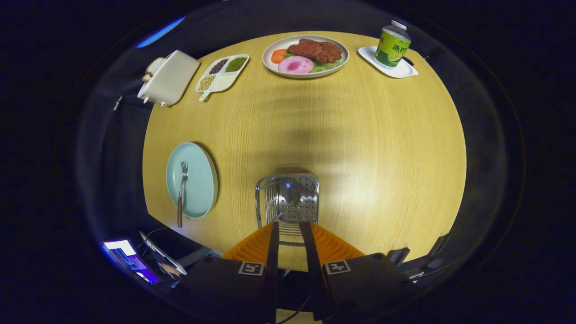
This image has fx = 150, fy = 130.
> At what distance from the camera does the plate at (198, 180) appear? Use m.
0.311 metres or so.
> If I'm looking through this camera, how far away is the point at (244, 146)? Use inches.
Approximately 11.4 inches.
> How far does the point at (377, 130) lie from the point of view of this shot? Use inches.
9.2 inches.
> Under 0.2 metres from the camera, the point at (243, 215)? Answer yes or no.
no
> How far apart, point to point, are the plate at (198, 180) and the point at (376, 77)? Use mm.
That's roughly 505 millimetres.
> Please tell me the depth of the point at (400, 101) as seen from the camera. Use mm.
I'd say 217 millimetres.
